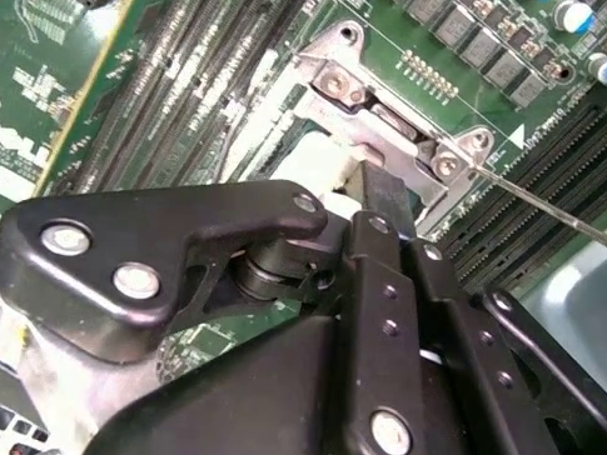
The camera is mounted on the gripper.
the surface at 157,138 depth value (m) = 0.169
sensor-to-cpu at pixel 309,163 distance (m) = 0.164
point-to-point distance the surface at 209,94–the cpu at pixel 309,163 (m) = 0.039
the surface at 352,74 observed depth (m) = 0.152
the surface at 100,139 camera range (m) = 0.170
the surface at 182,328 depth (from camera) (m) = 0.097
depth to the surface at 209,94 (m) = 0.161
